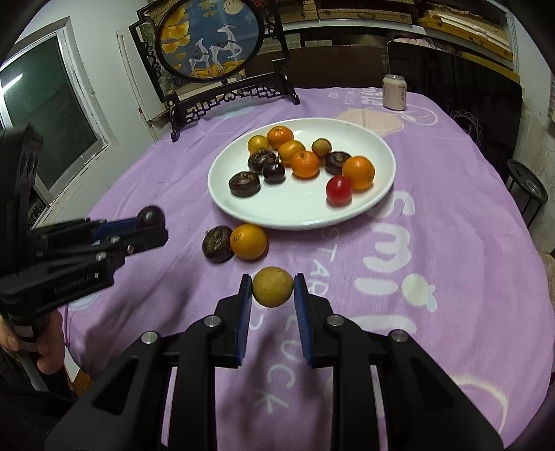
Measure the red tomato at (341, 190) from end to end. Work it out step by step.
True size ≈ 2.9 cm
Edge pixels: (325, 190), (352, 190)
Size in the image = 352 - 325 = 27 px
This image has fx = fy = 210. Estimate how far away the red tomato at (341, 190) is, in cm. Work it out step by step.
Distance from the camera = focal length × true size / size in the image = 210 × 2.9 / 27 = 22.6 cm
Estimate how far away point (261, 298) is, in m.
0.117
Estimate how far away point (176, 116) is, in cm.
54.5
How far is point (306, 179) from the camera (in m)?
0.280
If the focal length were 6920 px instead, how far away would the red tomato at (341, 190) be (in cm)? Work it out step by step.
Distance from the camera = focal length × true size / size in the image = 6920 × 2.9 / 27 = 743.3 cm
